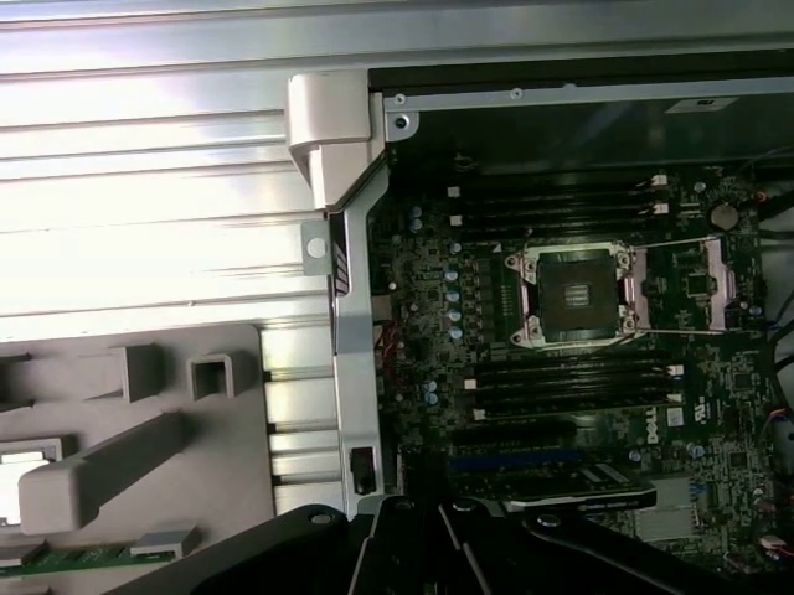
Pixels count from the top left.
The CPU socket — how wide is it in reality? No need to be exact. roughly 8cm
camera to the CPU socket distance pls
No need to be exact. roughly 36cm
